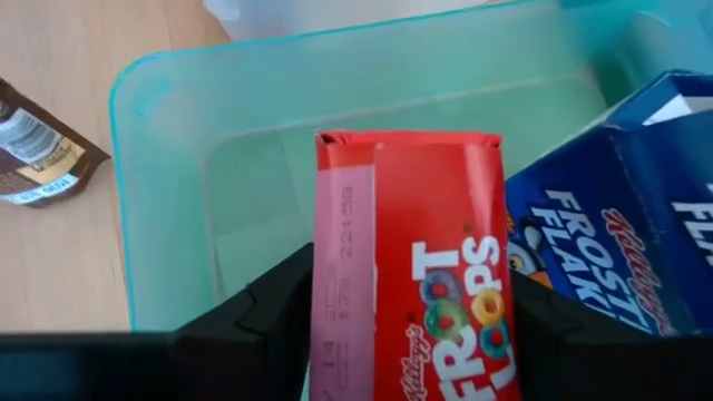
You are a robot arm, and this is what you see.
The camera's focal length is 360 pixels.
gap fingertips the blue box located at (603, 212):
0.056 m
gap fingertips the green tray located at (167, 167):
0.114 m
